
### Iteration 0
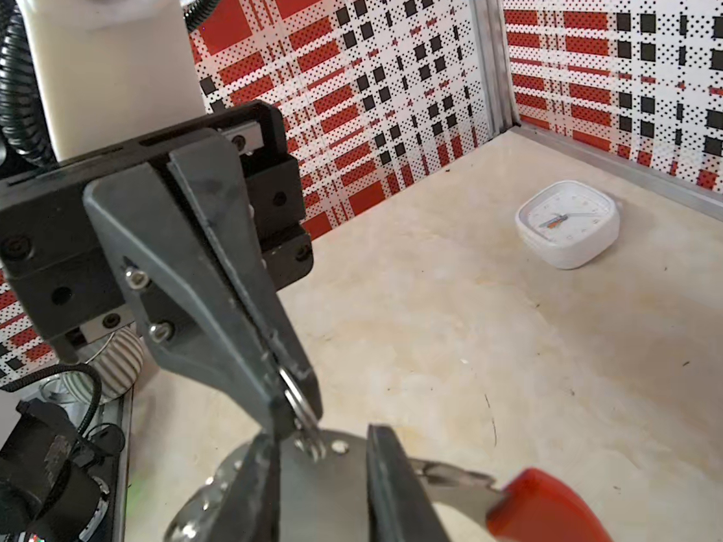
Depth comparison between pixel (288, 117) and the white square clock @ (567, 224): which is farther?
pixel (288, 117)

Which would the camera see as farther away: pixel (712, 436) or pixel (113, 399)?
pixel (113, 399)

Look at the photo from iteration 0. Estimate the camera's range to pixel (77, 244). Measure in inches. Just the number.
4.8


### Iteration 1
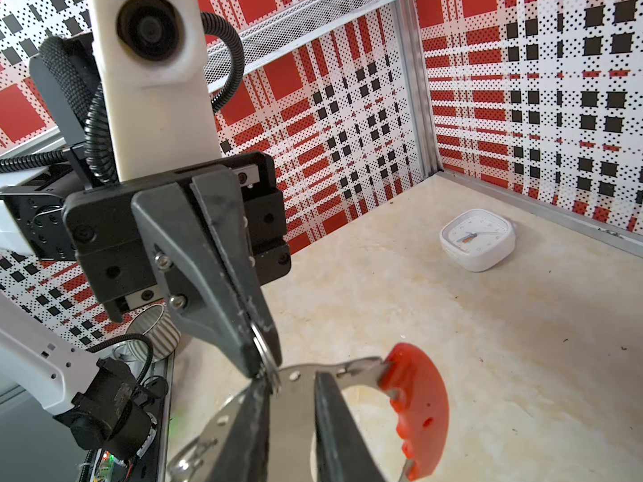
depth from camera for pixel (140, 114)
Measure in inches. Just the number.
4.6

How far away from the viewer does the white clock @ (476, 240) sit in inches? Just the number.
20.2

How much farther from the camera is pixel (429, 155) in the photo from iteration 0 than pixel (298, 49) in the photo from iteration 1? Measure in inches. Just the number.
8.2

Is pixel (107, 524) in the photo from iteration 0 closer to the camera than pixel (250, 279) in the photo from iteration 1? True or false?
False.

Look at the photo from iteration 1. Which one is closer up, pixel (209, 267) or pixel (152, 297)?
pixel (209, 267)

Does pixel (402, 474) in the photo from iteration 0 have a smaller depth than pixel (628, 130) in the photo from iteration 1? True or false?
True.

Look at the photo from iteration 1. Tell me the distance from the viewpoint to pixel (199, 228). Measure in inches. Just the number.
4.4

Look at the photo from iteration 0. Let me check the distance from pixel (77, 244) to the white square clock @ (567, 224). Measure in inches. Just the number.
20.0

